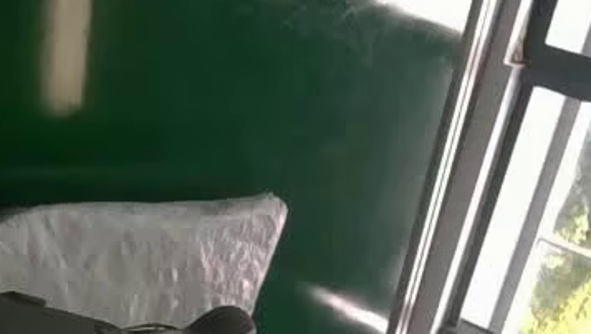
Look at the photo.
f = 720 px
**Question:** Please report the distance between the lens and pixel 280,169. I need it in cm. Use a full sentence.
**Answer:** The range from the camera to pixel 280,169 is 63.0 cm.

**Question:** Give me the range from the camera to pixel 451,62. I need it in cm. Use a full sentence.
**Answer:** The estimated depth of pixel 451,62 from the camera is 82.9 cm.

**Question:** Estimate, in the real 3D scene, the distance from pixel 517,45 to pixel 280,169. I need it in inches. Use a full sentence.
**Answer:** Pixel 517,45 and pixel 280,169 sit about 89.7 in from each other.

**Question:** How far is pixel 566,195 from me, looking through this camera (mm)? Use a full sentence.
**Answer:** The distance between the lens and pixel 566,195 is 2856 mm.

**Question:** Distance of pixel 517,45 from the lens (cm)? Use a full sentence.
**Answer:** Along the camera's viewing axis, pixel 517,45 is 268.8 cm out.

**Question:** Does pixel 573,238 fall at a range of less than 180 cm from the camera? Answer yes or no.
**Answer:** no

